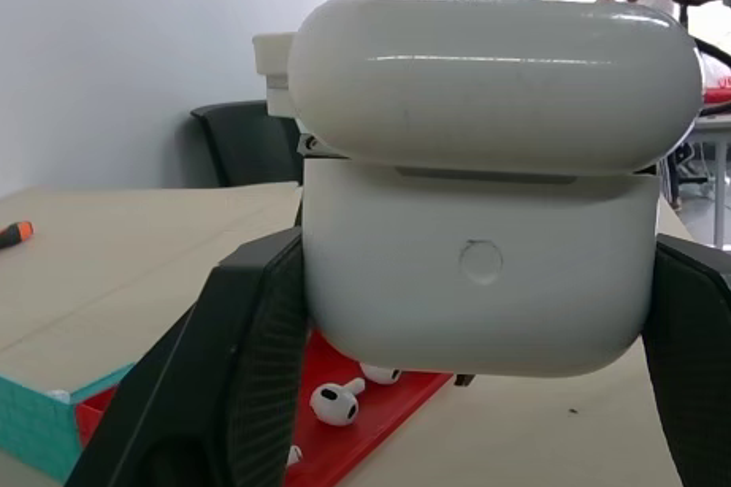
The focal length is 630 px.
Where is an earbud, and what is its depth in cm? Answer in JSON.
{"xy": [335, 403], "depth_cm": 26.6}
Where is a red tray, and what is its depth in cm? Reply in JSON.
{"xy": [330, 448], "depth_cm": 26.0}
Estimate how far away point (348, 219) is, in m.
0.087
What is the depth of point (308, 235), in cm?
9.1
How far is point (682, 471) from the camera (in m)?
0.082
